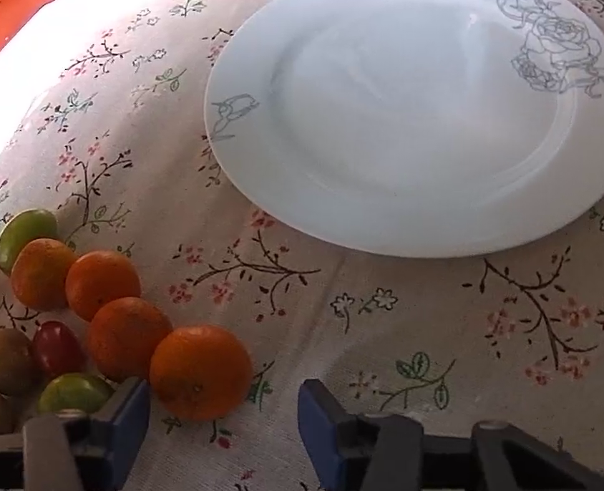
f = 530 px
Question: How far is the spot at (175, 39) from me, looking through this camera?
Answer: 31.2 centimetres.

Question: Depth estimate for the spot at (147, 338), please.
Answer: 17.5 centimetres.

Question: The spot at (250, 195) is how far from the spot at (570, 127)?
Answer: 14.0 centimetres.

Question: Which is the more distant of the spot at (570, 127) and the spot at (132, 154)?
Answer: The spot at (132, 154).

